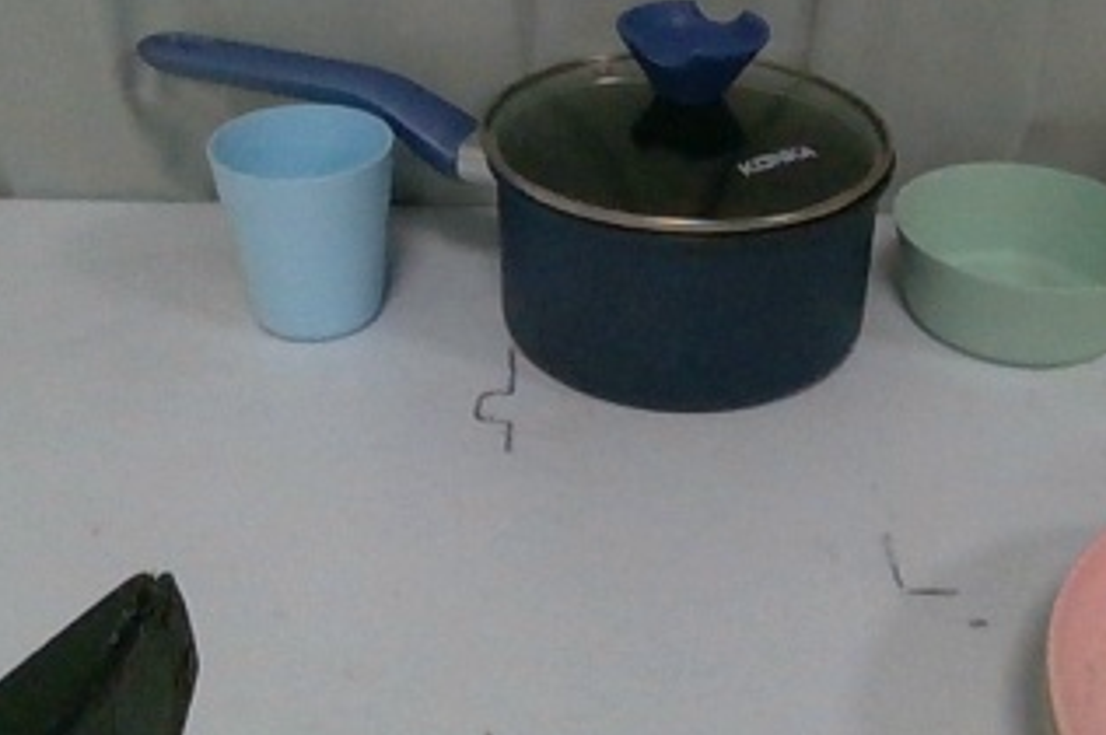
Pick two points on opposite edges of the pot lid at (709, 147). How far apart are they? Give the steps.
Physical size ≈ 16.4 cm
Opposite edges: (483, 136), (889, 156)
Apparent size = √((889 − 483)² + (156 − 136)²) = 406 px
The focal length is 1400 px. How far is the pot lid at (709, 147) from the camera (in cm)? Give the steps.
Distance = focal length × physical size / apparent size = 1400 × 16.4 / 406 = 56.6 cm
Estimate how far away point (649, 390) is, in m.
0.561
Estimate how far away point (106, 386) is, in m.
0.575
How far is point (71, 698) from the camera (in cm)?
8.3
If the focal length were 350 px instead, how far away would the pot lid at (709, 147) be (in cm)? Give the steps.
Distance = focal length × physical size / apparent size = 350 × 16.4 / 406 = 14.1 cm
